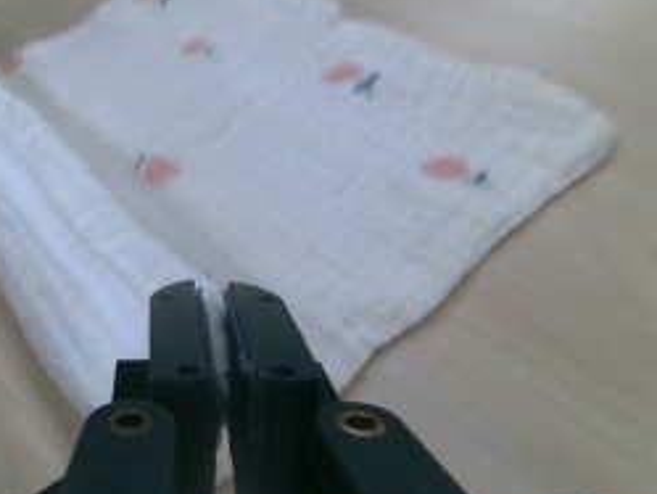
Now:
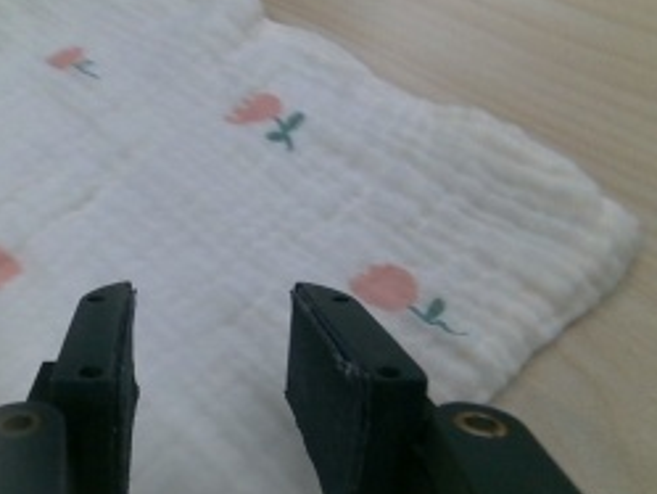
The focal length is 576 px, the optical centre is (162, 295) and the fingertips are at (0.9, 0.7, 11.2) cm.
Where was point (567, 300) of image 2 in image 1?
[570, 168]
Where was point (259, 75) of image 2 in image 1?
[342, 53]
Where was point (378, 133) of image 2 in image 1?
[434, 83]
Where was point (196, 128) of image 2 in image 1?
[299, 86]
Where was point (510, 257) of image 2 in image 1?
[530, 147]
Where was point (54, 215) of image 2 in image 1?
[201, 139]
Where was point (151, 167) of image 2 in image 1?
[269, 110]
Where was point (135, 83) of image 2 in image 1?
[249, 60]
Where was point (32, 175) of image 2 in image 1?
[181, 117]
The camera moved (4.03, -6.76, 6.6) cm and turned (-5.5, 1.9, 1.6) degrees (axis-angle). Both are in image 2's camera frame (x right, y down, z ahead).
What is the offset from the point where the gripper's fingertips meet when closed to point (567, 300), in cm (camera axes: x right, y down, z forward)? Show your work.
Same point in image 1: (570, 168)
Lens distortion: small
Without the rotation = (570, 168) rotated by (5.5, -1.9, -1.6) degrees = (548, 101)
Shift in y = 101 - 300 = -199 px
Pixels from centre = 101 - 295 = -194 px
Depth = (focal length * move down - pixels from centre * move ahead) / shift = (576 * (-6.76) - (-194) * 6.6) / (-199) = (-3893.76 - (-1280.4)) / (-199) = -2613.36 / (-199) = 13.1 cm
Right of the camera = (x - centre x) * depth / focal length = (567 - 162) * 13.1 / 576 = 9.2 cm
Down from the camera = (y - centre y) * depth / focal length = (300 - 295) * 13.1 / 576 = 0.1 cm
From the fingertips = (right, down, depth) - fingertips = (9.2, 0.1, 13.1) - (0.9, 0.7, 11.2) = (8.3, -0.6, 1.9) cm
Is that point where the fingertips would close? no
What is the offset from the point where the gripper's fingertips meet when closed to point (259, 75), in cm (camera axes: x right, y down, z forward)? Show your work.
Same point in image 1: (342, 53)
Lens distortion: small
Without the rotation = (342, 53) rotated by (5.5, -1.9, -1.6) degrees = (321, -17)
Shift in y = -17 - 75 = -92 px
Pixels from centre = -17 - 295 = -312 px
Depth = (focal length * move down - pixels from centre * move ahead) / shift = (576 * (-6.76) - (-312) * 6.6) / (-92) = (-3893.76 - (-2059.2)) / (-92) = -1834.56 / (-92) = 19.9 cm
Right of the camera = (x - centre x) * depth / focal length = (259 - 162) * 19.9 / 576 = 3.4 cm
Down from the camera = (y - centre y) * depth / focal length = (75 - 295) * 19.9 / 576 = -7.6 cm
From the fingertips = (right, down, depth) - fingertips = (3.4, -7.6, 19.9) - (0.9, 0.7, 11.2) = (2.5, -8.3, 8.7) cm
Is that point where the fingertips would close? no
